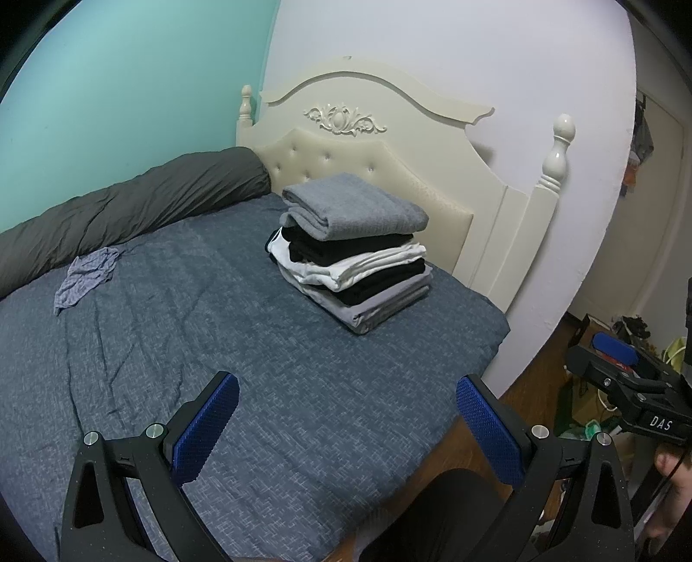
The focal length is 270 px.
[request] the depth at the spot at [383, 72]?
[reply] 575 millimetres.
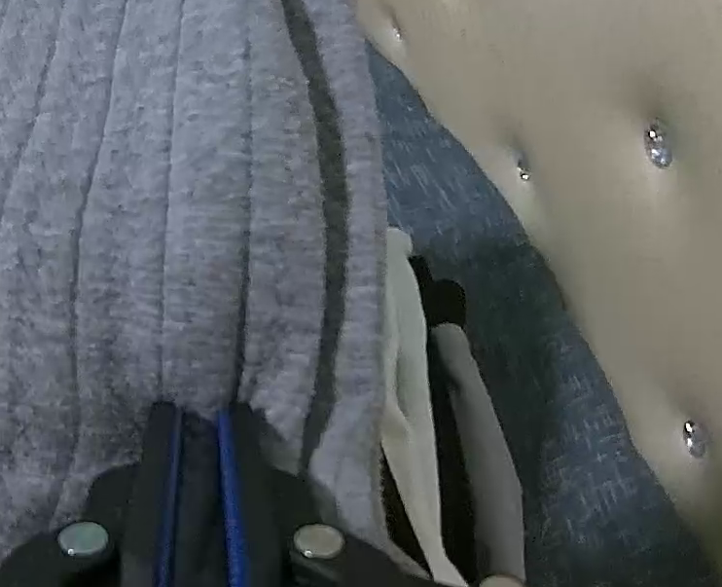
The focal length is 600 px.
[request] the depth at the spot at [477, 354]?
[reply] 325 millimetres.
